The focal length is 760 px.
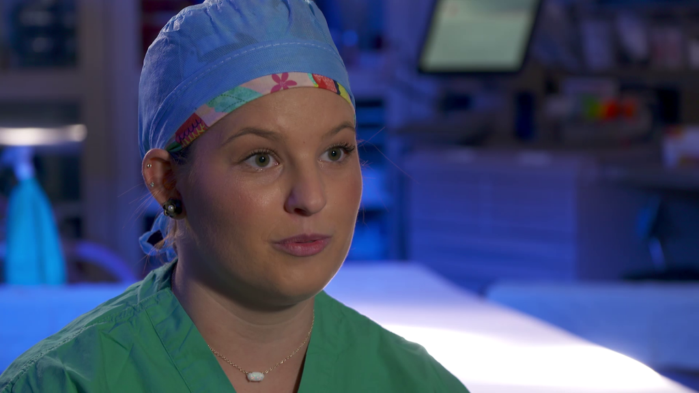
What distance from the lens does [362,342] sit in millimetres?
918

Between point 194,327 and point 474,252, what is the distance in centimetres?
239

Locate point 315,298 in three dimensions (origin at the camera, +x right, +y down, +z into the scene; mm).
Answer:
(-43, 126, 937)

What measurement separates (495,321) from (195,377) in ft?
2.22

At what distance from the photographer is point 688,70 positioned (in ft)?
11.4

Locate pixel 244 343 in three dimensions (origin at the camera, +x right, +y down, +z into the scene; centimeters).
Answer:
(-11, 16, 83)

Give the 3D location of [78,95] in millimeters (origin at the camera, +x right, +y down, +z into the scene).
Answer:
(-1401, -523, 3922)

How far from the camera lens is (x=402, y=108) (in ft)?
13.1

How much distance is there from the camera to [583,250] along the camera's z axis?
2.83 m

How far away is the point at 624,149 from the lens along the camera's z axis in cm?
311

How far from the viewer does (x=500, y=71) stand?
3377mm

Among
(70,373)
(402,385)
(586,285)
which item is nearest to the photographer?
(70,373)

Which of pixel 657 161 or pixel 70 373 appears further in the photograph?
pixel 657 161

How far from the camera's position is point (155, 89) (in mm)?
824

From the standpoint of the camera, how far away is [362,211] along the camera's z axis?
3.41 feet

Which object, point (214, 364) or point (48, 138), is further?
point (48, 138)

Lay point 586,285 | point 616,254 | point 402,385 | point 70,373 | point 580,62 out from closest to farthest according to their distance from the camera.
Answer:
point 70,373, point 402,385, point 586,285, point 616,254, point 580,62

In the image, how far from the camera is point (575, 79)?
3.45 m

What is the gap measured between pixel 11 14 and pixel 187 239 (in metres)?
3.56

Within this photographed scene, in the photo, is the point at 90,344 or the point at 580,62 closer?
the point at 90,344

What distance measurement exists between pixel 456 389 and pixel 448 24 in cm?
275

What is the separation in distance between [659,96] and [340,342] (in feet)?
10.2

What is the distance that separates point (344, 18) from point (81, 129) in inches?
59.0
